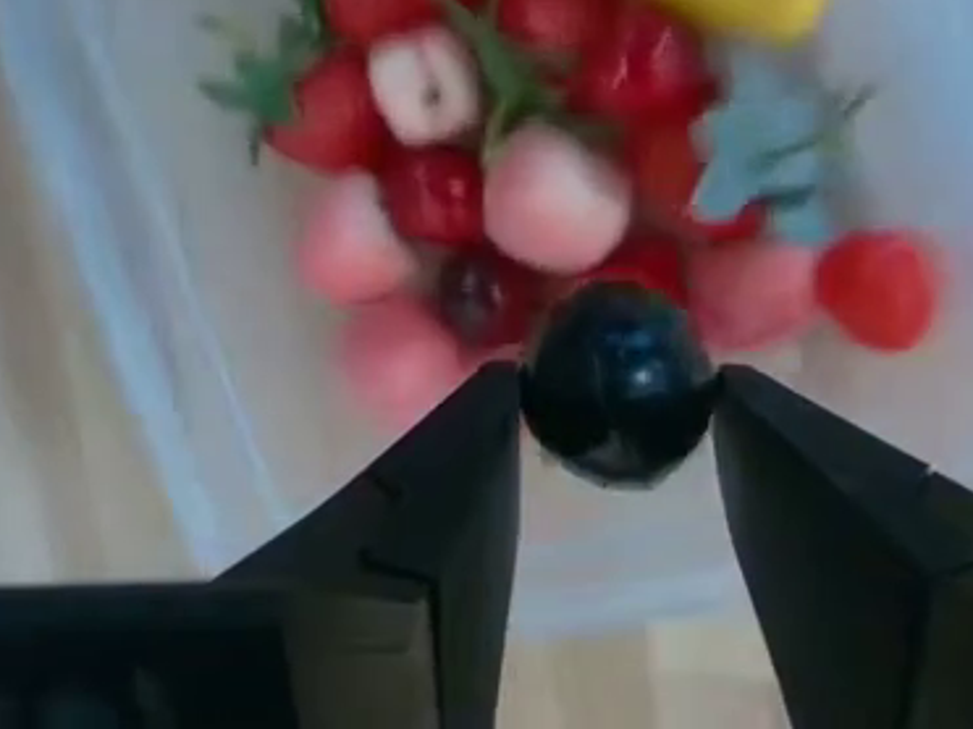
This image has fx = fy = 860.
[request] If the image were flipped top-to-bottom, would the red strawberry @ column 431, row 177 lie to the right or left of the small dark round berry @ column 617, row 376?
[reply] left
[request] If you convert top-origin pixel y to y-up coordinates using y' = height - y, which has the larger y', the red strawberry @ column 431, row 177 or the small dark round berry @ column 617, row 376?
[reply] the red strawberry
[request] If I put my fingers on the left side of the red strawberry @ column 431, row 177, from the camera's view, are they between the red strawberry @ column 431, row 177 and the small dark round berry @ column 617, row 376?
[reply] no
